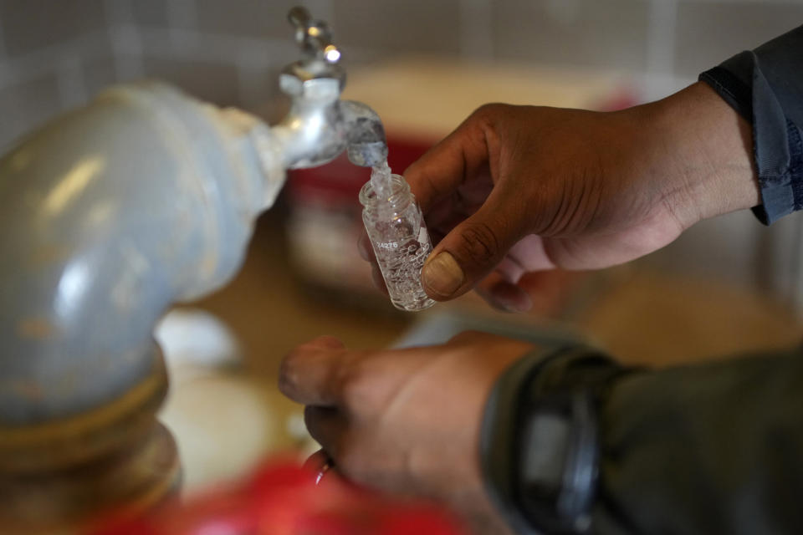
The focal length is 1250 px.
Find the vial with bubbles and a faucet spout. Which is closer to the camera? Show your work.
Vial with bubbles: pixel (396, 236), depth ≈ 56.3 cm
Faucet spout: pixel (324, 106), depth ≈ 50.6 cm
Depths: 50.6 < 56.3
Closer: faucet spout
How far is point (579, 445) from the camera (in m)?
0.458
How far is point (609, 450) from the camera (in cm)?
46.4
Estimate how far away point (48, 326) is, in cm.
42.6
